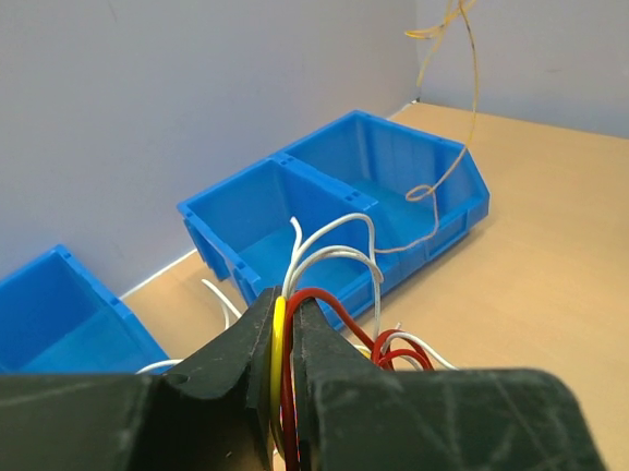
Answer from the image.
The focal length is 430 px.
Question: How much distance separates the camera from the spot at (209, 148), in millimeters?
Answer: The camera is 615 millimeters from the spot at (209, 148).

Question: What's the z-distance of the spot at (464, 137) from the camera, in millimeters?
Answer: Depth: 739 millimeters.

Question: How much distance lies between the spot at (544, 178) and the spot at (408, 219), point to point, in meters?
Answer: Estimated: 0.205 meters.

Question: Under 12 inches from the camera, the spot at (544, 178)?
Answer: no

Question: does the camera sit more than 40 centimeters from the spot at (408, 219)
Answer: yes

